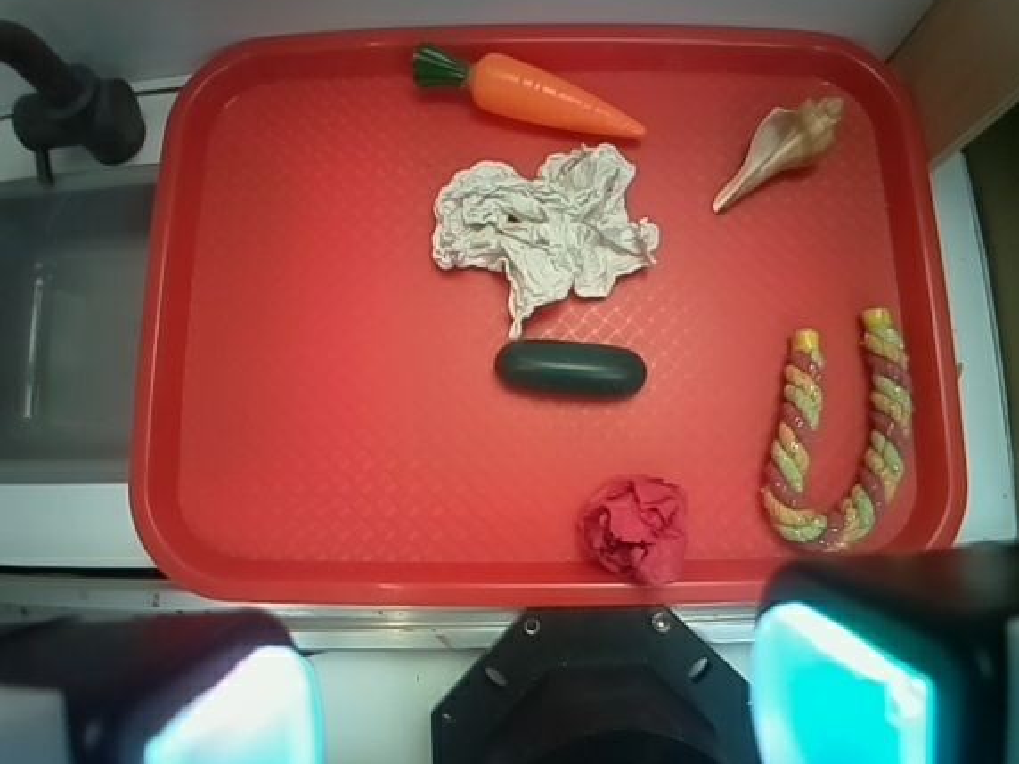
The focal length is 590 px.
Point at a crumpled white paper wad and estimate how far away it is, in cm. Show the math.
Location: (544, 225)
Endpoints: (459, 268), (626, 190)
Span in pixels = √((626 - 459)² + (268 - 190)²) = 184 px
Real span ≈ 9.1 cm
Distance from the camera = focal length × real span / span in pixels = 590 × 9.1 / 184 = 29.2 cm
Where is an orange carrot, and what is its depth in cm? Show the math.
Location: (535, 93)
Endpoints: (414, 57), (644, 133)
Span in pixels = √((644 - 414)² + (133 - 57)²) = 242 px
Real span ≈ 12.7 cm
Distance from the camera = focal length × real span / span in pixels = 590 × 12.7 / 242 = 31.0 cm
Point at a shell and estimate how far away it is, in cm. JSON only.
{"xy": [784, 146], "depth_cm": 29.5}
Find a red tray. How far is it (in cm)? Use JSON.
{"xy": [321, 419], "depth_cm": 28.9}
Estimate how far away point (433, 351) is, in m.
0.29
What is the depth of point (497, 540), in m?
0.28
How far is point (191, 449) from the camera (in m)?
0.29
